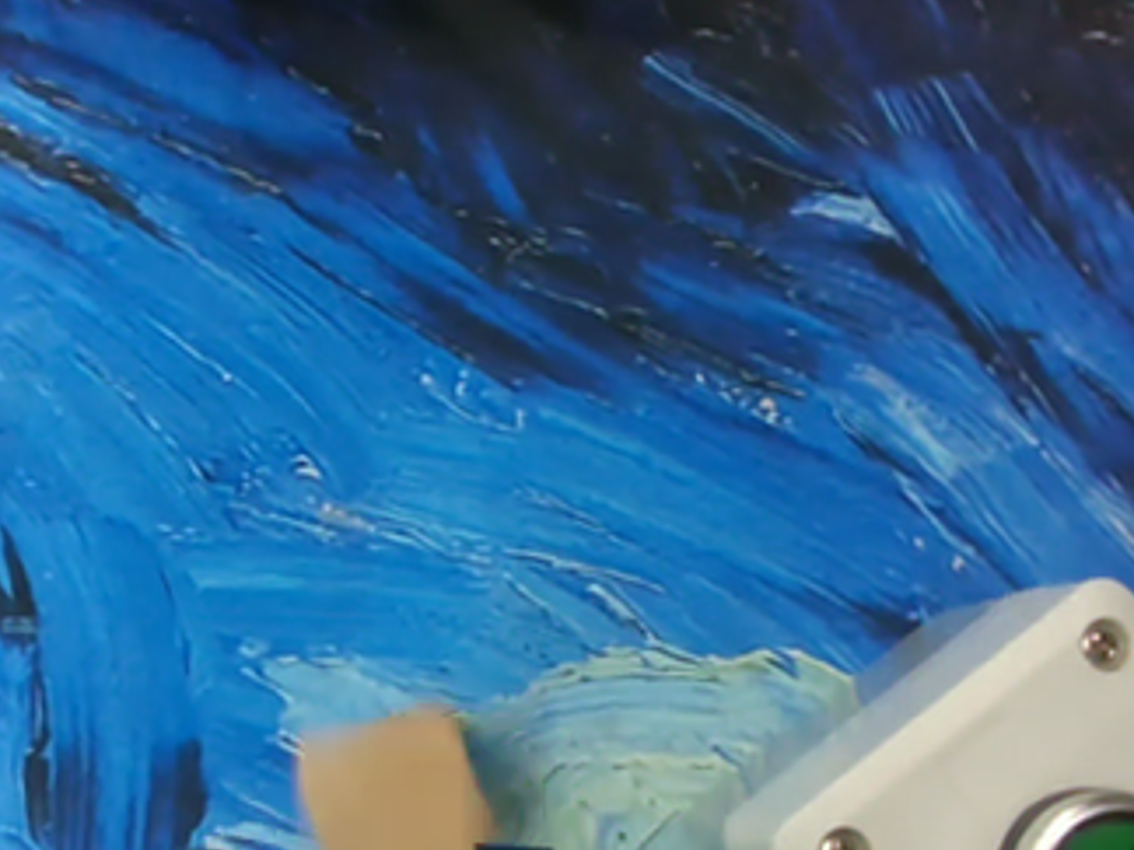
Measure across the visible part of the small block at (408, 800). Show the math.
Real span ≈ 3.0 cm
Endpoints: (312, 825), (478, 783)
Span in pixels = √((478 - 312)² + (825 - 783)²) = 171 px
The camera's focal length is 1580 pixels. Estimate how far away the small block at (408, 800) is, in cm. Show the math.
Distance from the camera = focal length · real span / span in pixels = 1580 · 3.0 / 171 = 27.7 cm
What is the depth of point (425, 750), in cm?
27.4
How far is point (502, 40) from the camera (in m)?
0.338
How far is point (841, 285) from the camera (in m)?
0.328
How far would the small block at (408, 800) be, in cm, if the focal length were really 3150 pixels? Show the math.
Distance from the camera = focal length · real span / span in pixels = 3150 · 3.0 / 171 = 55.3 cm
